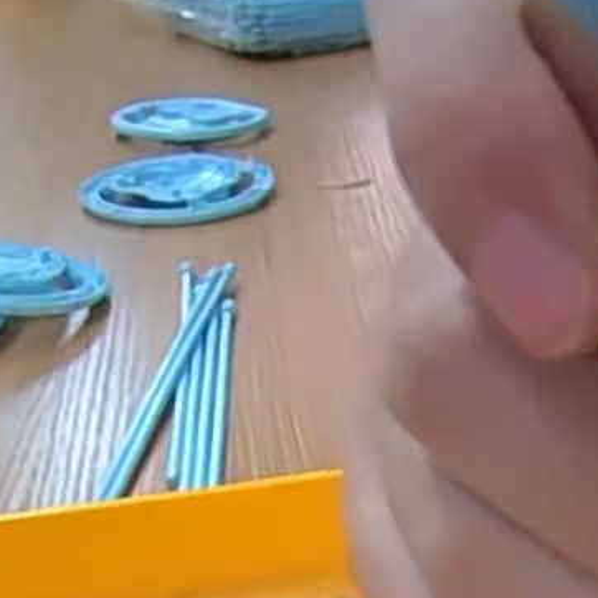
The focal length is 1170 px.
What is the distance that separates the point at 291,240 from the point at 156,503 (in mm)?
335

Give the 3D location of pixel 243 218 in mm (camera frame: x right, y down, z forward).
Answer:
(-29, -43, 628)

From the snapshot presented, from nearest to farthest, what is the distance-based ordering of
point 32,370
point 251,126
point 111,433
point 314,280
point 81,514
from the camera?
1. point 81,514
2. point 111,433
3. point 32,370
4. point 314,280
5. point 251,126

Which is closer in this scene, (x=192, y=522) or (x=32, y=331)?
(x=192, y=522)

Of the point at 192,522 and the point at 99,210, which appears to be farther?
the point at 99,210

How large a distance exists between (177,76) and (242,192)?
1.537 ft

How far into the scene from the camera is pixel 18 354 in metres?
0.481

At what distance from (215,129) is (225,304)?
303 mm

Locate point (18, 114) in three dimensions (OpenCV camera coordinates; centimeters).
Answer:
(-21.7, -14.3, 92.1)

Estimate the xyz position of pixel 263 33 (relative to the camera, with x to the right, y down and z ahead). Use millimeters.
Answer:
(-31, -235, 1036)

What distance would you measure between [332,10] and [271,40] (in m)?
0.094

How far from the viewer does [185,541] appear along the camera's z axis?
285mm

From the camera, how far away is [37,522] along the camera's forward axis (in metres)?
0.276

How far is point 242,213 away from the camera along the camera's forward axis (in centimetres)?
63.2

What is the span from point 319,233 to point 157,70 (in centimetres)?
51.4

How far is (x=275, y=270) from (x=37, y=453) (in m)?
0.187

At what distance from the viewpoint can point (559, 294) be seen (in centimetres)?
9.3

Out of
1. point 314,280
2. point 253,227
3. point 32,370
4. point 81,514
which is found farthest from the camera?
point 253,227

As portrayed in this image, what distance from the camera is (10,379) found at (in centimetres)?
47.2

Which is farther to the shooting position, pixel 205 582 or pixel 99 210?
pixel 99 210

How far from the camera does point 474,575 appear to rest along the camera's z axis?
11.1 centimetres

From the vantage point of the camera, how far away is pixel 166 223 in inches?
24.45

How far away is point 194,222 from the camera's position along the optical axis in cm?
62.2
